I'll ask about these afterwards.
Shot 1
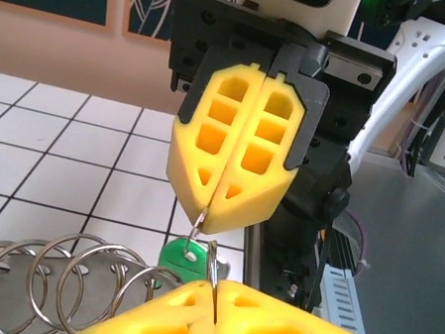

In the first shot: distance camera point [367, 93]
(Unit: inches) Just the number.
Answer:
7.2
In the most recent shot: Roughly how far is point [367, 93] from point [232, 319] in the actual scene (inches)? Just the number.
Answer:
5.6
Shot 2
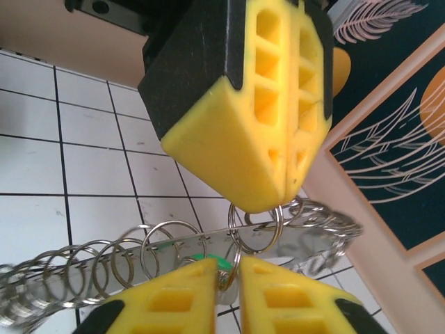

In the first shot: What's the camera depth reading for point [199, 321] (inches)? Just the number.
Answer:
2.8
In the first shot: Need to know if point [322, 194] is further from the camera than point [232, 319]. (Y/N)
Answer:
Y
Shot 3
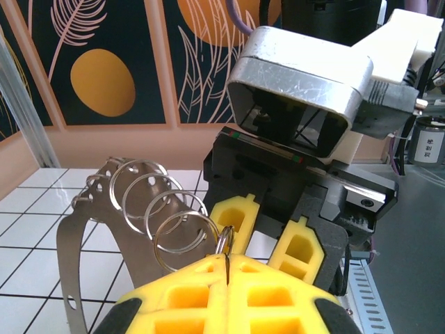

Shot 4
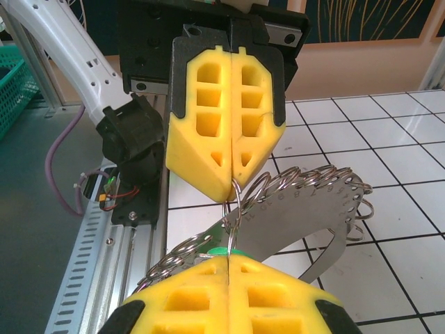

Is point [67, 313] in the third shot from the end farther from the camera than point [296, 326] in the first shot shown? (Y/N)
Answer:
Y
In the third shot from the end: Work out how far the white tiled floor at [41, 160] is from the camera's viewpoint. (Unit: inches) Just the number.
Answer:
15.0
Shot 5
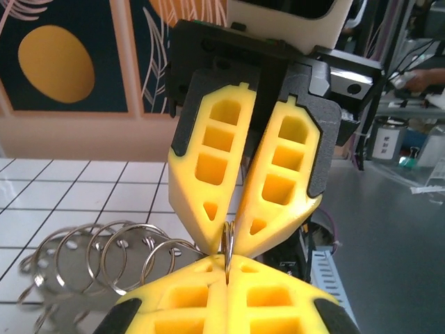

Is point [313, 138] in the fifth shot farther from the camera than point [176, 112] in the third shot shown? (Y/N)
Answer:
N
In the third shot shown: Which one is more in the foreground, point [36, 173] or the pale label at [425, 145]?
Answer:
pale label at [425, 145]
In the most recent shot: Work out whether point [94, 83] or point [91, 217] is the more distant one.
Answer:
point [94, 83]
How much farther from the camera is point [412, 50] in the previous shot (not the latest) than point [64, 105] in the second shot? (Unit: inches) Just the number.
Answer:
9.2
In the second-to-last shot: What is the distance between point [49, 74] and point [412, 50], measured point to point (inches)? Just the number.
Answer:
35.8
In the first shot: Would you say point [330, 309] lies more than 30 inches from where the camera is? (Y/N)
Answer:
N
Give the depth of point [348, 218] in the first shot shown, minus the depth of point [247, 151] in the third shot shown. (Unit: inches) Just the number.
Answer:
17.9
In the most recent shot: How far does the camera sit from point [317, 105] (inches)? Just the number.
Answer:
4.3
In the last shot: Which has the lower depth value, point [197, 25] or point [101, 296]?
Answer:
point [197, 25]
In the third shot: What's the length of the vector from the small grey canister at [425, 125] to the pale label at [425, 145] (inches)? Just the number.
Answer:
2.0
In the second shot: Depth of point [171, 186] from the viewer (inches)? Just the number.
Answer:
19.3
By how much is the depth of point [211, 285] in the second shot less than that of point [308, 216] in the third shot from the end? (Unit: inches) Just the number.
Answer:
2.1
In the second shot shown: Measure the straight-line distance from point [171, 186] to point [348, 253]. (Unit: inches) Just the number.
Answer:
18.9
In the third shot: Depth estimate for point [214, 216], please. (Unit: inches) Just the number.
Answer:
5.2
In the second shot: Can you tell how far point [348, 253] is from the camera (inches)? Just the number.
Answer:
26.7
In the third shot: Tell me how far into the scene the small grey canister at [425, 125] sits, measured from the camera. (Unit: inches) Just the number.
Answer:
26.2
